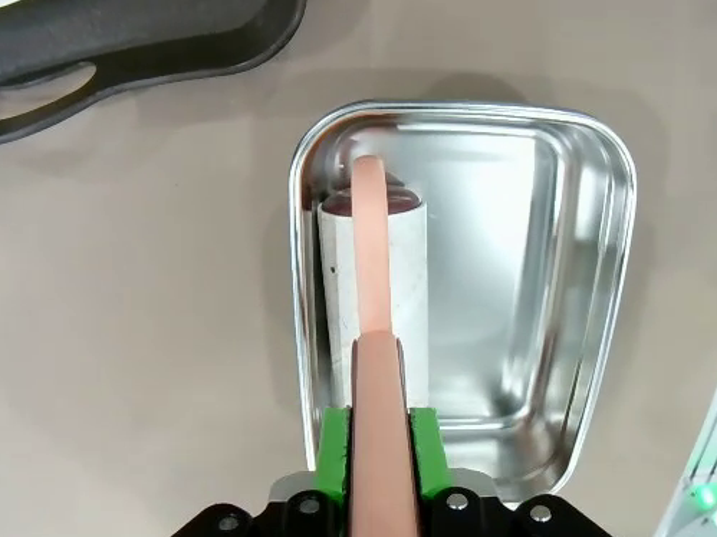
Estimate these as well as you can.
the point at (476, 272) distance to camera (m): 0.248
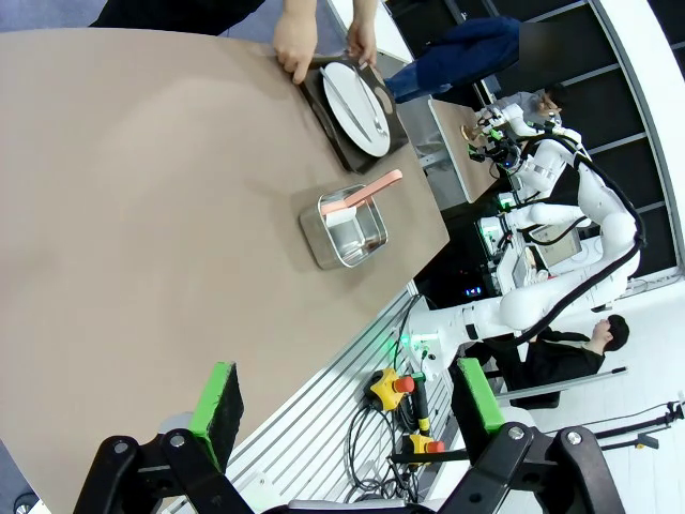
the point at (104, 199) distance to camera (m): 0.379
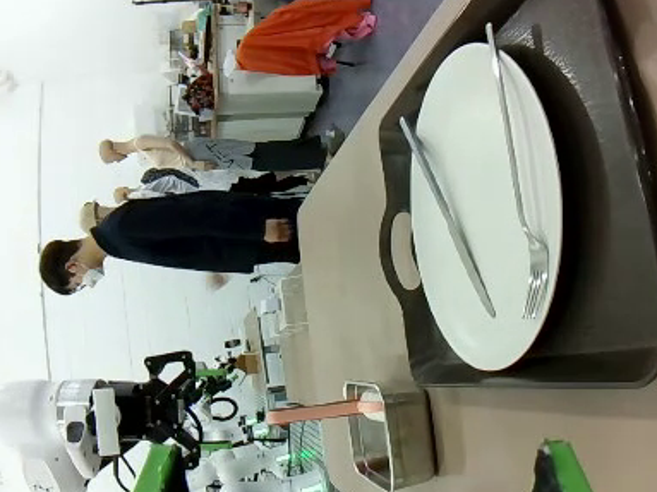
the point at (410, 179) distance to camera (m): 0.637
